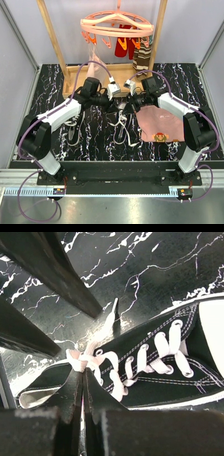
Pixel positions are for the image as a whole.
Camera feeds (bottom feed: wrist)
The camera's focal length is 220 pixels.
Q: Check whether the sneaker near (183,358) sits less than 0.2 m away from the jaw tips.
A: Yes.
